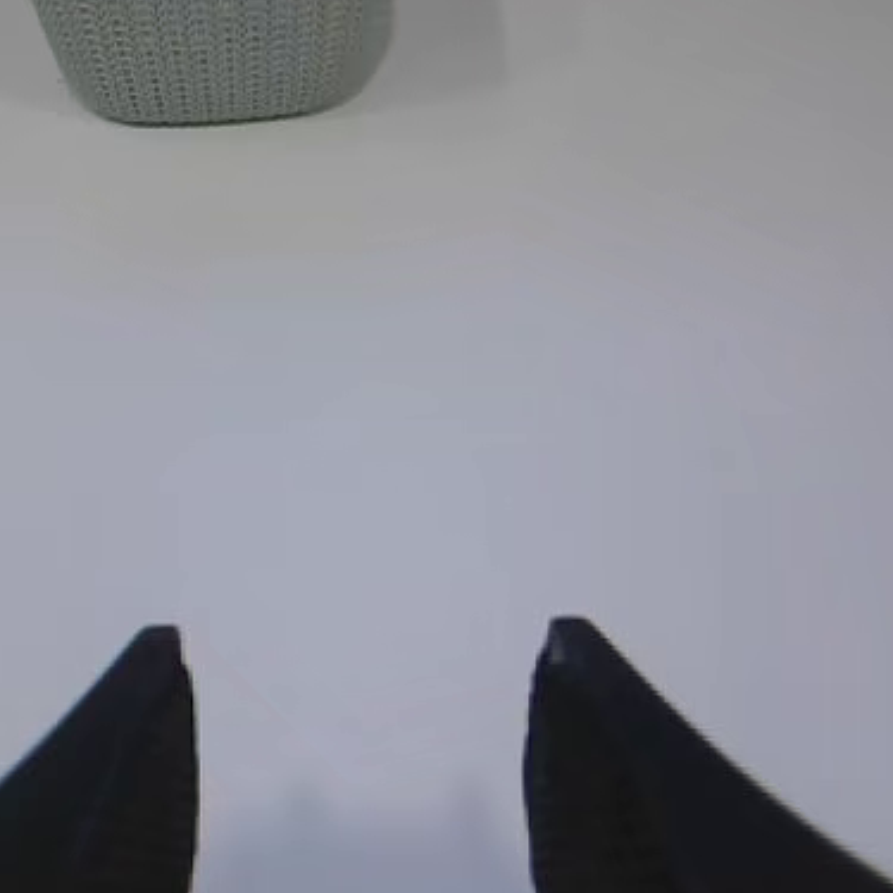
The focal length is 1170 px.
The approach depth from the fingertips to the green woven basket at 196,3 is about 15 inches.
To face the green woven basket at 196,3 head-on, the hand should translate 2 inches left and 1 inch up.
